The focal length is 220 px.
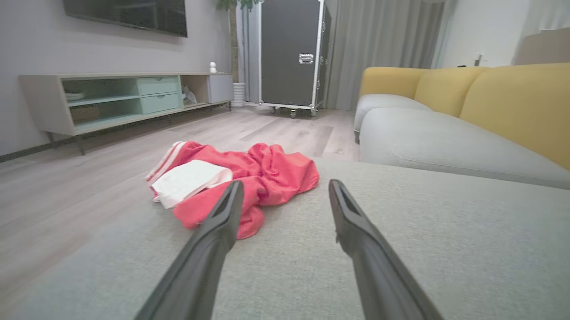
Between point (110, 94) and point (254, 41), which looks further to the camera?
point (254, 41)

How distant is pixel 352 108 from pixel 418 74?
121.6cm

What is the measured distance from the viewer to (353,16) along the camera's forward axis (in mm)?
3135

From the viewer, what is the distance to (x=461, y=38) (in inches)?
88.08

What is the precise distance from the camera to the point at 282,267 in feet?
0.706

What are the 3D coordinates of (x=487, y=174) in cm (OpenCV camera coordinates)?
(55.8, 1.4, 57.9)

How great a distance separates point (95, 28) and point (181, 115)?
1149mm

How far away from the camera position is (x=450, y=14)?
102.07 inches

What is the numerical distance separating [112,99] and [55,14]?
0.669m

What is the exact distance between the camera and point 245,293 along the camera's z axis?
19.2 centimetres

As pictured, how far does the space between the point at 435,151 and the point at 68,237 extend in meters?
1.280

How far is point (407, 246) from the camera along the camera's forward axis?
0.237 meters

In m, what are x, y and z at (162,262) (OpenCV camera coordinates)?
(-0.127, 0.097, 0.222)

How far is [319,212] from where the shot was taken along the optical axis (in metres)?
0.292

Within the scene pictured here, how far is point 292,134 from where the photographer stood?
2114 mm

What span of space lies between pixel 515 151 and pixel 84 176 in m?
1.946

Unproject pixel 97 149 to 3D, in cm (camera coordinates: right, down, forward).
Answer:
(-136.0, -14.5, 153.2)

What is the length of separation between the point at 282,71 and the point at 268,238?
267.7 centimetres

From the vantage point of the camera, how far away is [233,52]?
315.0 cm

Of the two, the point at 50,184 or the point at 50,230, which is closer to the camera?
the point at 50,230

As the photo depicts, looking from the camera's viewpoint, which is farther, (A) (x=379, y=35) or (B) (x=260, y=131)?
(A) (x=379, y=35)

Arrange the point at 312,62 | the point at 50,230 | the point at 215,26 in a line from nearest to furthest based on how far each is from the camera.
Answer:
the point at 50,230 < the point at 312,62 < the point at 215,26

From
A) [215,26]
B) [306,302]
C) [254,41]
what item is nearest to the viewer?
[306,302]
